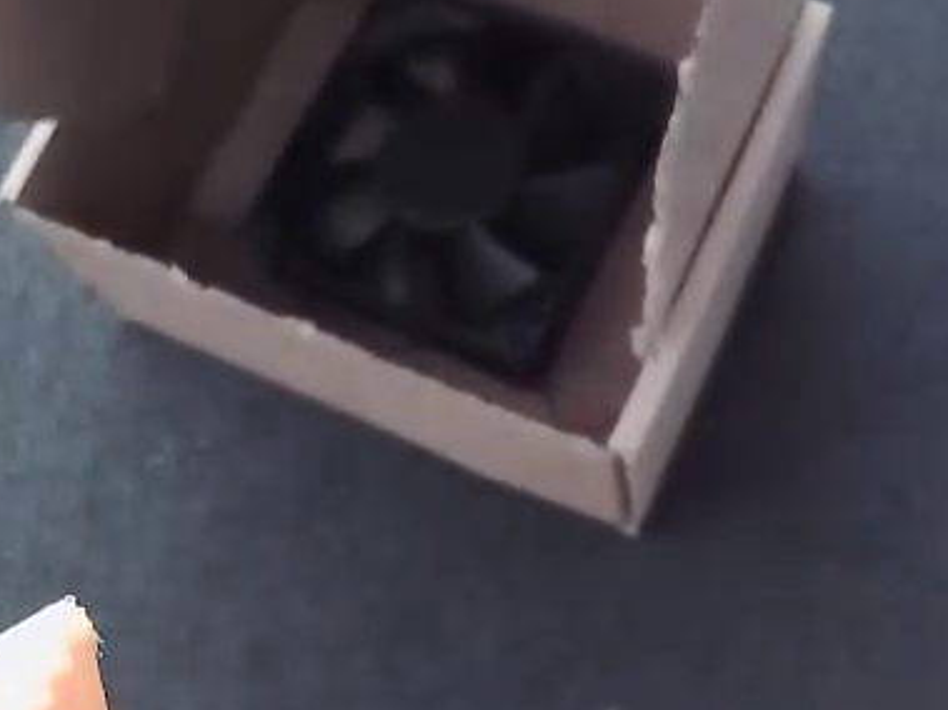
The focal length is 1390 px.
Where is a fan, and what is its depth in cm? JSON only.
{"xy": [466, 161], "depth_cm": 37.6}
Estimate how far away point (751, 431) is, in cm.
38.4
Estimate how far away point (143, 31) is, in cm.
34.4
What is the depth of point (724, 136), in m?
0.30
